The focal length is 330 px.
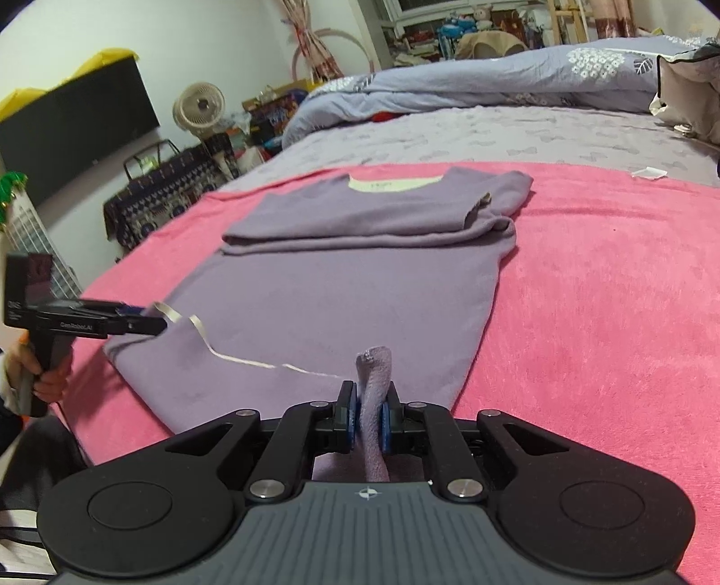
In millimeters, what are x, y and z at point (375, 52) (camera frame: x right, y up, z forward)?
(53, 1954, 1997)

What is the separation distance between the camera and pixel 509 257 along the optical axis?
0.259m

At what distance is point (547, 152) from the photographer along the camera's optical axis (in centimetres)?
46.2

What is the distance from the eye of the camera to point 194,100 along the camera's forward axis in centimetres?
124.4

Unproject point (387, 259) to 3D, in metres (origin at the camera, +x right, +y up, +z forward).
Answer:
(0.017, 0.046, 0.297)

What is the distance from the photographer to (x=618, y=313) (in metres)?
0.181

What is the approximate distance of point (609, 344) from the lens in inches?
6.47

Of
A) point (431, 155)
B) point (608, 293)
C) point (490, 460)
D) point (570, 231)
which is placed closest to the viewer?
point (490, 460)

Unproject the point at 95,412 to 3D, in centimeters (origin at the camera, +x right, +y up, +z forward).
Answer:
(-26.5, -9.9, 23.7)

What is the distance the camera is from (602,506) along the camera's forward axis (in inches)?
1.70

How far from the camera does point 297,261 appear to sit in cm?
34.2

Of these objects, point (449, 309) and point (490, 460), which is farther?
point (449, 309)

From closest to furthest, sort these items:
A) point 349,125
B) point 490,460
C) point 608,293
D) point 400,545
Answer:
point 400,545, point 490,460, point 608,293, point 349,125

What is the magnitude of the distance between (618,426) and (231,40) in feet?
9.131

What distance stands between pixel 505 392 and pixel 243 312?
22.7cm

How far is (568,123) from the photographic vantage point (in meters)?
0.580

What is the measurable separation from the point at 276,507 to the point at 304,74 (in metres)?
2.994

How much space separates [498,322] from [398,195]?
251 millimetres

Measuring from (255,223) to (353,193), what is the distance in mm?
141

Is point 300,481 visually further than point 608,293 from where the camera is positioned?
No

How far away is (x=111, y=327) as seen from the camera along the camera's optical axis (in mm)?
245

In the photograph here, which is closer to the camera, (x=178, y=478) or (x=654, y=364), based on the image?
(x=178, y=478)

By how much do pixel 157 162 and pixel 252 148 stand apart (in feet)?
1.896
